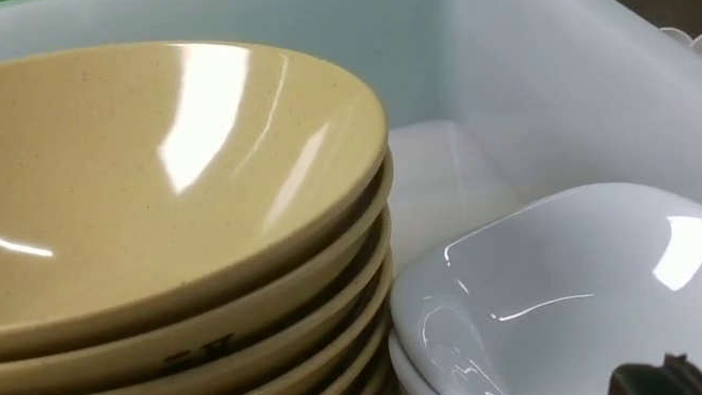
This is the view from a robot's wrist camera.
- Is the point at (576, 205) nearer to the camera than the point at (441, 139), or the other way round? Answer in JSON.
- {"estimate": "point at (576, 205)"}
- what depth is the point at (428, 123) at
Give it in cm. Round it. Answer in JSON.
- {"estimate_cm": 71}
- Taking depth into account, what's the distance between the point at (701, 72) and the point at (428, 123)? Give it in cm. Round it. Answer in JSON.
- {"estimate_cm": 32}
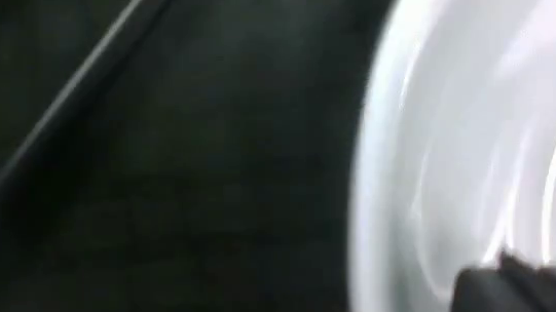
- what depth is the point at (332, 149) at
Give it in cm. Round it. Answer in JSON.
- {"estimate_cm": 16}
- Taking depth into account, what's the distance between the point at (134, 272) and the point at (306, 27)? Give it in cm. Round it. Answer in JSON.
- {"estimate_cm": 5}
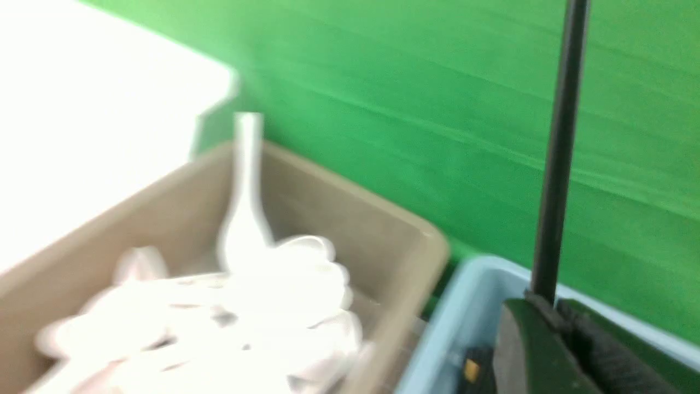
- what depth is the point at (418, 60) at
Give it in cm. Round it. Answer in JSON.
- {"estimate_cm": 36}
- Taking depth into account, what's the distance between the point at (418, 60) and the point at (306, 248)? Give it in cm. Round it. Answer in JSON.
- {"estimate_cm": 19}
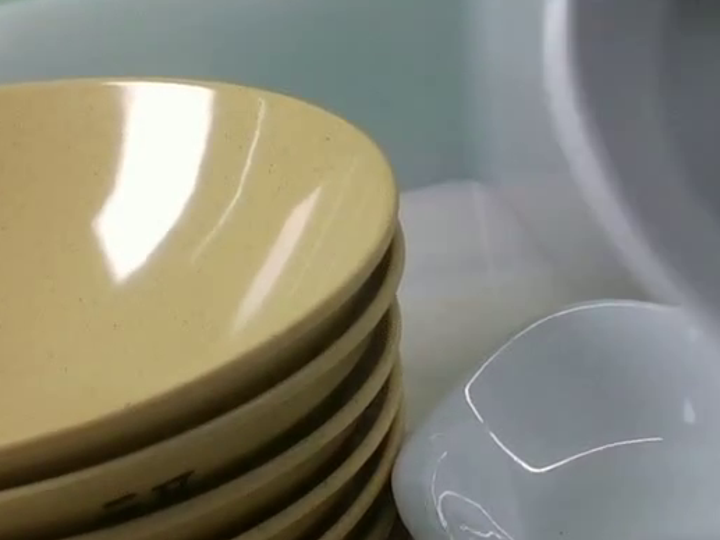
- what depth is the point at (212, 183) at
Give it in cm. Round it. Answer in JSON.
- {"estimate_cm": 39}
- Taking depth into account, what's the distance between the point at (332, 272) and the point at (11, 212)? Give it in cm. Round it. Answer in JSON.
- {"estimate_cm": 16}
